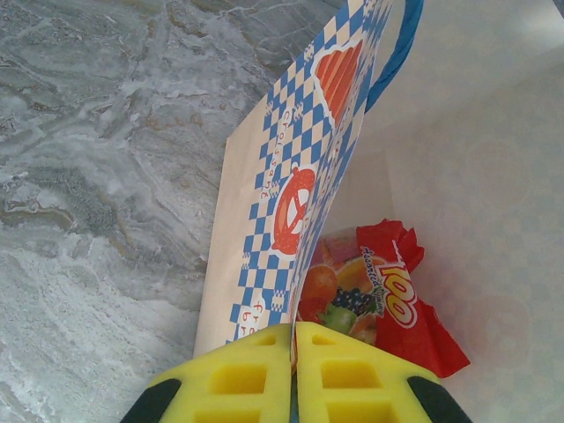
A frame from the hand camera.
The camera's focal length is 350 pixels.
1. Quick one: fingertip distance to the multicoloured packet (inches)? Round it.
8
